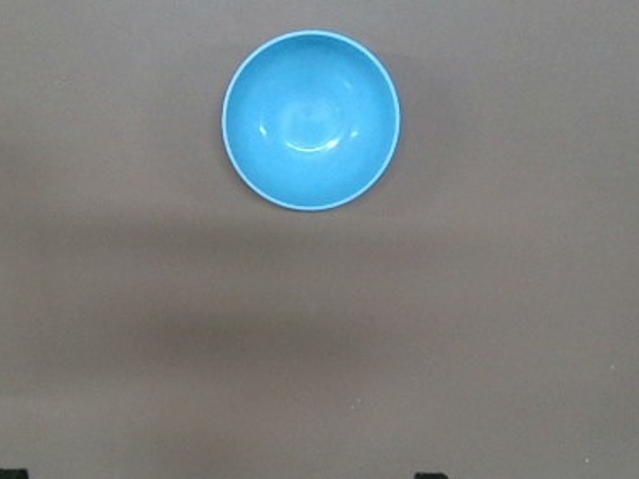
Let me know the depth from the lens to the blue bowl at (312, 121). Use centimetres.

53.7 cm

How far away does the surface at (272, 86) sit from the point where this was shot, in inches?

20.4 in

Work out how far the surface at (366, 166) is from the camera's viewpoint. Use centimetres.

52.3 cm

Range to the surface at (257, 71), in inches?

19.7 in

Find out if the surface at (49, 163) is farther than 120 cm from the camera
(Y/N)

N

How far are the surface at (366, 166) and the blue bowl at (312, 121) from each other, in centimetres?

6.0 cm

